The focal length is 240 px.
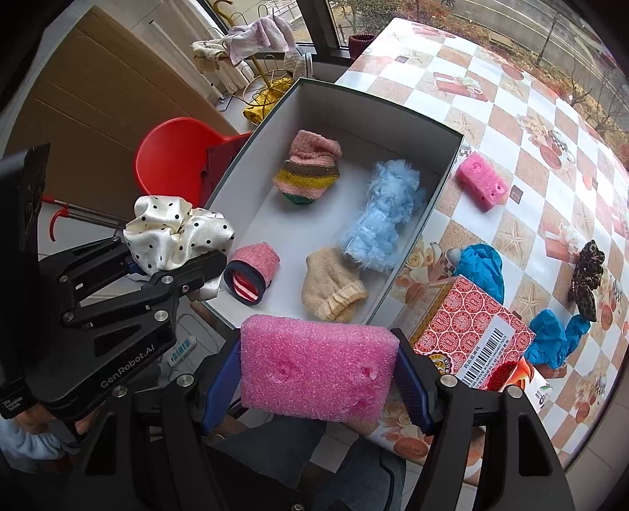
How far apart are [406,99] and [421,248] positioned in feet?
0.796

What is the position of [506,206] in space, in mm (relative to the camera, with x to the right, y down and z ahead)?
(261, -85, 250)

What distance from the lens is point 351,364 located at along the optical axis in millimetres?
97

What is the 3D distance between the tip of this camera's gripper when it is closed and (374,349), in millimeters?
40

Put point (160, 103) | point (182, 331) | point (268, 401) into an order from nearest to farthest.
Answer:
point (268, 401) < point (160, 103) < point (182, 331)

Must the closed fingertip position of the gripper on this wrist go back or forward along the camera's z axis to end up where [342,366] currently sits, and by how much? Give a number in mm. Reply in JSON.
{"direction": "back", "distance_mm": 32}

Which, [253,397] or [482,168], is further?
[482,168]

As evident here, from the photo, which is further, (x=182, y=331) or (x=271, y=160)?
(x=182, y=331)

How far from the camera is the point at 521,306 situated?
23.4cm

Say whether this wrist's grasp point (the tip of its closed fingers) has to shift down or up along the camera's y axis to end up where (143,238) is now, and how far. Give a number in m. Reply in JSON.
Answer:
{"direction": "up", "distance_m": 0.054}

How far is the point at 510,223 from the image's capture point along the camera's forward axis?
9.76 inches

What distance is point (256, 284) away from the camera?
0.284 m

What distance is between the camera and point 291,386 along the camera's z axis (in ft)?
0.325

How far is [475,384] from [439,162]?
252 millimetres

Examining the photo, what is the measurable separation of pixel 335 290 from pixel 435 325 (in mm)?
139

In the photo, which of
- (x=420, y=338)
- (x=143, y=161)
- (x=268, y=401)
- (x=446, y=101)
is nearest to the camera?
(x=268, y=401)

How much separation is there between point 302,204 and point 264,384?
9.75 inches

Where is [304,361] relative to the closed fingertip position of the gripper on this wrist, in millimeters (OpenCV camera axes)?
(-7, 3, -31)

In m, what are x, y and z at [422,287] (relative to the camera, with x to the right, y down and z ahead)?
(0.109, 0.020, 0.233)

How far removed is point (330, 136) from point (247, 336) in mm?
315

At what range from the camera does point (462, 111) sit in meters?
0.272

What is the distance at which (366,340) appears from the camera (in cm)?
9.8

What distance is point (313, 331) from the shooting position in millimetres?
102

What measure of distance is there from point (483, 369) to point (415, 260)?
0.178m

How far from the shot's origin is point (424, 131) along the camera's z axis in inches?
8.44

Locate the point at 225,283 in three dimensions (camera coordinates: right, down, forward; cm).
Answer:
(-12.2, 2.0, 30.5)

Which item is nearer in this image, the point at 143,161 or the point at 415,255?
the point at 415,255
